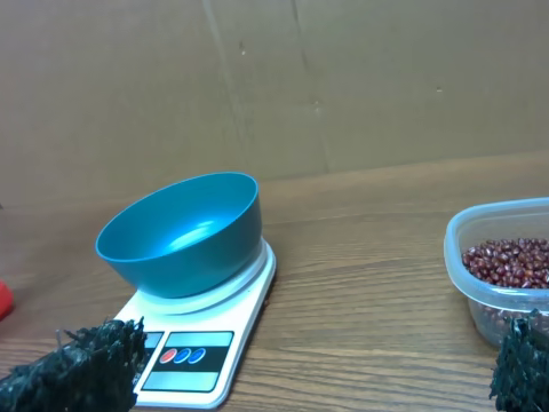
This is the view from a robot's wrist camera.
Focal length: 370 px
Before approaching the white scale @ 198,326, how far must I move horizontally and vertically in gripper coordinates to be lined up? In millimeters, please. Go 117 mm left and 172 mm down.
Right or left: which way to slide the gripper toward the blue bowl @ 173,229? Confirmed: left.
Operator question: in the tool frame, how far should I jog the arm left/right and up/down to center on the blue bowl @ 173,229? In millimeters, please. Go 182 mm left and 140 mm down.
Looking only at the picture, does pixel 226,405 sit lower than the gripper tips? Yes.
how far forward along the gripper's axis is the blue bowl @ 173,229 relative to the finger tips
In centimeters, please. Around 31.7 cm to go.
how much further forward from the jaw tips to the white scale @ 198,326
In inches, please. 7.5 in.
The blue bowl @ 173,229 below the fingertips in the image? No.
